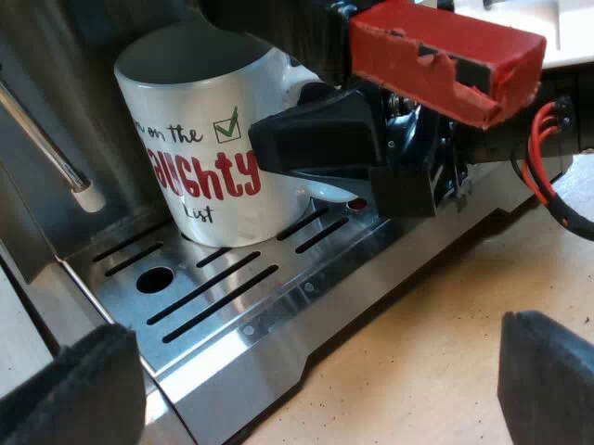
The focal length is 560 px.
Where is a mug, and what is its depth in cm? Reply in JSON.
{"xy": [197, 82], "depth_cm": 23.6}
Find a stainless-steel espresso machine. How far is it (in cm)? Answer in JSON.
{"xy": [97, 257], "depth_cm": 31.0}
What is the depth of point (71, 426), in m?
0.091
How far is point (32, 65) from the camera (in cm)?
26.1
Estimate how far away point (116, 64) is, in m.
0.260
